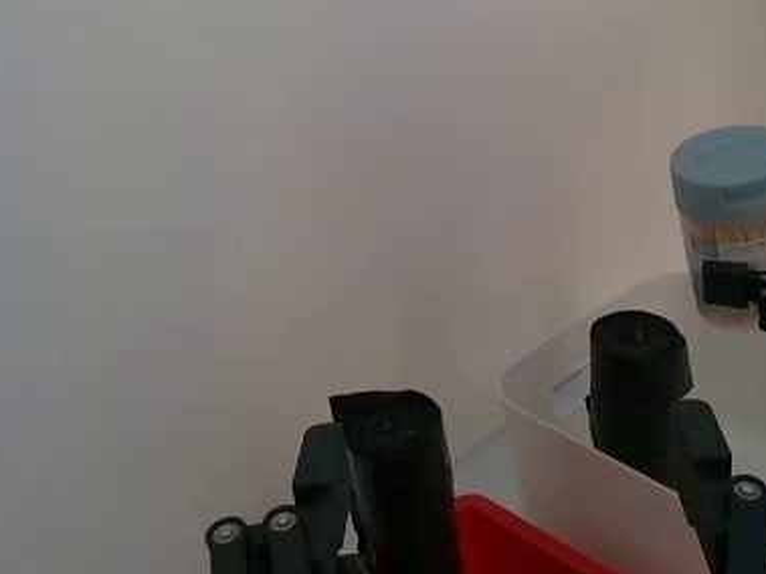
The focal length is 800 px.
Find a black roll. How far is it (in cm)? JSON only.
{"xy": [395, 431], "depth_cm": 34.3}
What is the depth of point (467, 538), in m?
0.43
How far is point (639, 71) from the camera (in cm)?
63.5
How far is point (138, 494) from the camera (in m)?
0.39
